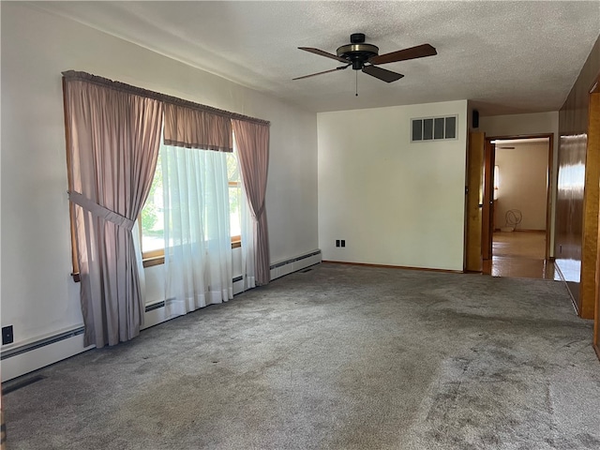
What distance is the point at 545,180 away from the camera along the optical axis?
1160 cm

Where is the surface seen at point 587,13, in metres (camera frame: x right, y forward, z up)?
(2.09, 3.12, 1.54)

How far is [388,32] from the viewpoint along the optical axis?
11.4 ft

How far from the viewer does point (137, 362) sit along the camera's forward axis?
3.19 metres

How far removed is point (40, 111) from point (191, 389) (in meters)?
2.23

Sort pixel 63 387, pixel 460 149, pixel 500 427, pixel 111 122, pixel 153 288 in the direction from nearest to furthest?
1. pixel 500 427
2. pixel 63 387
3. pixel 111 122
4. pixel 153 288
5. pixel 460 149

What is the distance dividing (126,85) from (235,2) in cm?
128

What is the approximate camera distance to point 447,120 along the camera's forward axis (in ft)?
20.6

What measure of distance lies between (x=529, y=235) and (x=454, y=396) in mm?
9672

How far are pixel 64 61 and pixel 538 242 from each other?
32.0 ft

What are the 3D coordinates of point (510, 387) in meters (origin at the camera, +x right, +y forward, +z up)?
(1.33, 2.71, -1.03)

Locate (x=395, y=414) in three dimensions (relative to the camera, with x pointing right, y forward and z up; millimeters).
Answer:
(535, 2416, -1067)

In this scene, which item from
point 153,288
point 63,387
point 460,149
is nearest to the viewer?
point 63,387

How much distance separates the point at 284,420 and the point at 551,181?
6.84 meters

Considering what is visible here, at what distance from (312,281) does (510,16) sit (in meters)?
3.77

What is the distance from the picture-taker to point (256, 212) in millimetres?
5316

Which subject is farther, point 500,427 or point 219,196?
point 219,196

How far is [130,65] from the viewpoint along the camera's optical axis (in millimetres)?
3766

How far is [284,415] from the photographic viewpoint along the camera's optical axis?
2.42 m

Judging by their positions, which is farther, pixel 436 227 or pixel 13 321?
pixel 436 227

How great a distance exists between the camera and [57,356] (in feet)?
10.5

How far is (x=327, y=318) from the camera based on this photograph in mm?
4176

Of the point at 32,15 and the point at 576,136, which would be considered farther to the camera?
the point at 576,136
